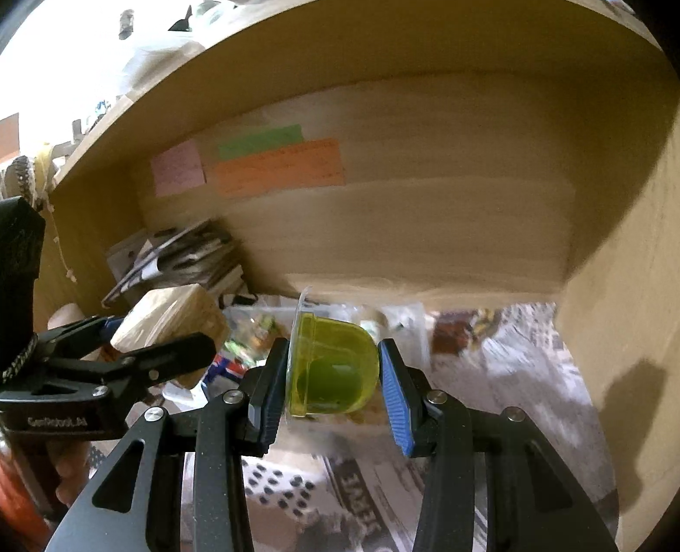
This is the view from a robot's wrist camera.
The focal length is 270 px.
Q1. Is pixel (252, 71) or is the green jelly cup located at (336, 371) the farther one from the camera? Answer in JSON.
A1. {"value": "pixel (252, 71)"}

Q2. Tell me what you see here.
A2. I see black gripper jaws holding a small see-through cup in a wooden compartment, with another gripper holding a pale blocky item on the left, a clear tray of things behind, and paper notes on the back wall.

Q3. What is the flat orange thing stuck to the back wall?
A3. It looks like an orange paper sticky note with faint writing on it.

Q4. Which one's nearer, pixel (406, 428) or pixel (125, 288)? Answer in JSON.
A4. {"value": "pixel (406, 428)"}

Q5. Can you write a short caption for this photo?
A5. A gripper holds a small translucent cup inside a wooden shelf lined with newspaper.

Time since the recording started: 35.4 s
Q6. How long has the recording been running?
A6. 35.4 seconds

